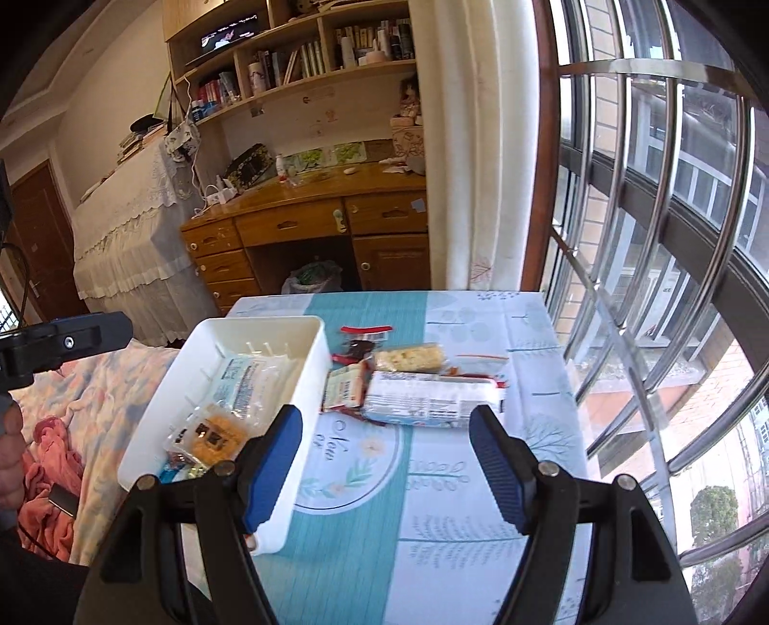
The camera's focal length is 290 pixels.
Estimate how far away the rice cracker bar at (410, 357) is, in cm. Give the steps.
True span ≈ 9.0 cm
Endpoints: (374, 356), (445, 359)
Span in the image = √((445 - 374)² + (359 - 356)²) = 71 px
Distance from the camera = focal length · true span / span in the image = 290 · 9.0 / 71 = 36.8 cm
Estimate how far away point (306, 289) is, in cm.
140.3
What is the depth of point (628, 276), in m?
0.332
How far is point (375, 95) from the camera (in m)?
1.047
